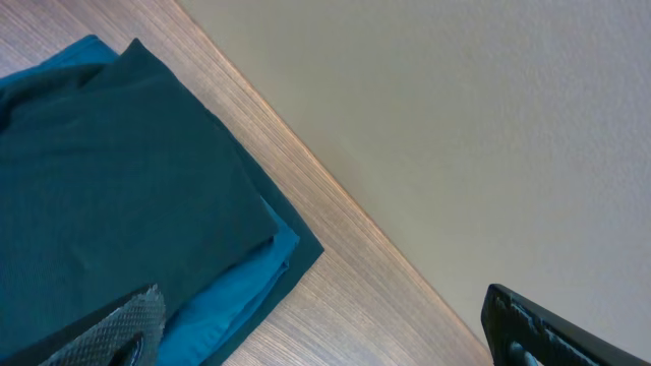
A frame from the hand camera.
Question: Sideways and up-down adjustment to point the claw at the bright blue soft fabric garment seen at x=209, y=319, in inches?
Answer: left: 3.7, down: 5.7

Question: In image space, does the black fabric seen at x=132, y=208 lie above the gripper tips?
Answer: yes

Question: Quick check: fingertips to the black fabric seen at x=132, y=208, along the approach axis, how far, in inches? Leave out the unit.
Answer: 4.6

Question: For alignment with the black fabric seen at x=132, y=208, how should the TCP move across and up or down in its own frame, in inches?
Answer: left: 5.0, down: 1.5

